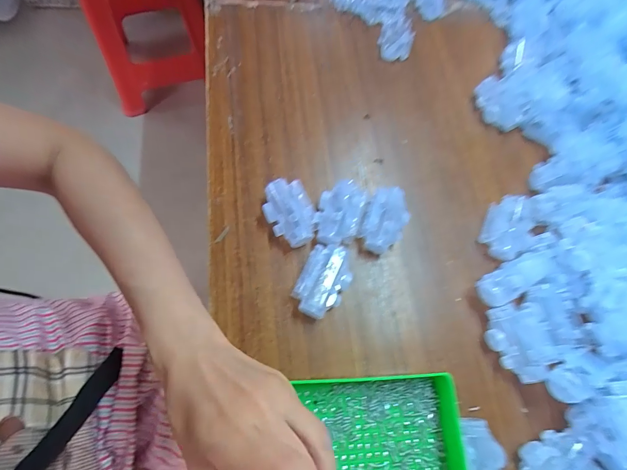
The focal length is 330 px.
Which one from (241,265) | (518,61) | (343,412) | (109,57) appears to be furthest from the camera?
(109,57)

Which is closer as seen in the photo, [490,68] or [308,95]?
[308,95]

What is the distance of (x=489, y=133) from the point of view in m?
0.43

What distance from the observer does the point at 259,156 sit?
14.97 inches

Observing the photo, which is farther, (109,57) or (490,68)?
(109,57)

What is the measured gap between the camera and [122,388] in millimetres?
343

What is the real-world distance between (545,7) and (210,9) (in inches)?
18.10

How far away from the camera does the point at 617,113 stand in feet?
1.37

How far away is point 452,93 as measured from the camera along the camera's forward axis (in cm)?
44.2

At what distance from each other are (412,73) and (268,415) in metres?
0.43

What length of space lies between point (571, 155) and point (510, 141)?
6.8cm

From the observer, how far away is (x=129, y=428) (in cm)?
33.7

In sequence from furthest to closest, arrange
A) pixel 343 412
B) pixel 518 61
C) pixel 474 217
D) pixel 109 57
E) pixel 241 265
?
pixel 109 57 → pixel 518 61 → pixel 474 217 → pixel 241 265 → pixel 343 412

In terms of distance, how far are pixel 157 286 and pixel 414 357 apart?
0.24 metres

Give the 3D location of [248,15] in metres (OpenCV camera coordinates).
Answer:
(-0.086, -0.292, 0.444)

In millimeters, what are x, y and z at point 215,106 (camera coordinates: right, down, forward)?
(-115, -151, 391)

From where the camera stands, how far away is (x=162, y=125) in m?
1.16

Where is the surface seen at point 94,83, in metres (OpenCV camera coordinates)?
(-0.749, -0.516, 1.136)

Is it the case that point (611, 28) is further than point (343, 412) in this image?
Yes

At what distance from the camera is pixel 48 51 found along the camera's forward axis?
113.5 cm

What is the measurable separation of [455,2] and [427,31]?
0.07m

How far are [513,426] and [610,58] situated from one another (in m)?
0.43

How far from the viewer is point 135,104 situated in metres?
1.12
